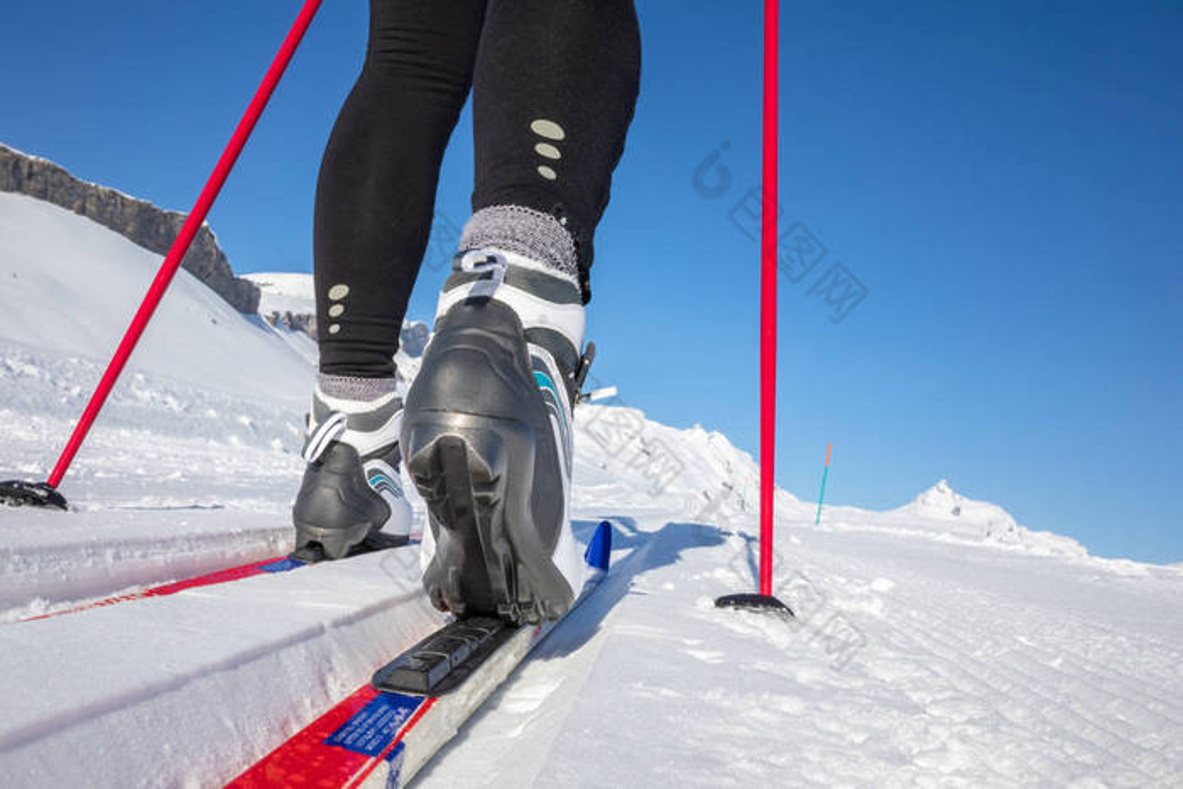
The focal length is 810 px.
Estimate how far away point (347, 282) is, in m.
0.851
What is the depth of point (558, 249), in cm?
61.6
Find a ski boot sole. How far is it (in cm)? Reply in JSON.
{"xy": [484, 519], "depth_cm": 52.1}
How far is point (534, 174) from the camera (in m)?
0.606
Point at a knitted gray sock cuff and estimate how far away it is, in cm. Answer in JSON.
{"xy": [523, 235], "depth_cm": 60.0}
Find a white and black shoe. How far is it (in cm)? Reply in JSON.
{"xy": [497, 438], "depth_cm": 51.6}
